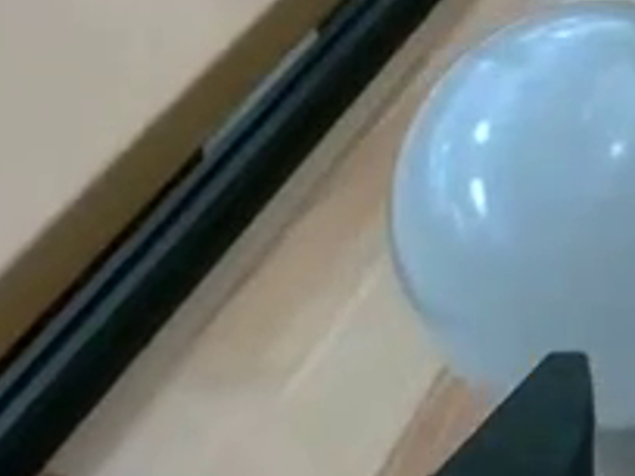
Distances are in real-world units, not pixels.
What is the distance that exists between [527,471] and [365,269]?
0.263m

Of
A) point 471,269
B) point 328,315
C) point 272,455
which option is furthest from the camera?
point 328,315

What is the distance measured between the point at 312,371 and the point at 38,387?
3.23 inches

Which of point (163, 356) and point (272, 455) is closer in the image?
point (272, 455)

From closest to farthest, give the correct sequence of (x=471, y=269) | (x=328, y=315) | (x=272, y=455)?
(x=471, y=269), (x=272, y=455), (x=328, y=315)

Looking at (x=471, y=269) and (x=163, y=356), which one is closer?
(x=471, y=269)

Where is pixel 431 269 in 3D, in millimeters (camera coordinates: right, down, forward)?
(14, 4, 125)

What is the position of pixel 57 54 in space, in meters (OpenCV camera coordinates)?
(-0.118, -0.087, 0.509)

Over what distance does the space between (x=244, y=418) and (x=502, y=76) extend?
0.206 meters

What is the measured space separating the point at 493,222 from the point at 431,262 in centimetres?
1.1

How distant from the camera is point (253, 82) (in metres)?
0.462

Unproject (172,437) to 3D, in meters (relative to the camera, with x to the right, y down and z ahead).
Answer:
(-0.041, 0.059, 0.318)

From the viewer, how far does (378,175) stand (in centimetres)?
36.9

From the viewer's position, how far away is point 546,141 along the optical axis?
0.118m

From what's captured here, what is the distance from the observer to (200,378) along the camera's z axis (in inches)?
13.04

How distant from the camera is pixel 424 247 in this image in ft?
0.414

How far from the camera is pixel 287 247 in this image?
1.177ft

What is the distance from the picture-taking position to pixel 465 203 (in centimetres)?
12.1

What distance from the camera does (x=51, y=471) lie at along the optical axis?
12.91 inches

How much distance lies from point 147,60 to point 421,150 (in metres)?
0.362

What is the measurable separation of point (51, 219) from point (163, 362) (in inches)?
3.84

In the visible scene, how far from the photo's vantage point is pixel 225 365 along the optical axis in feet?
1.083
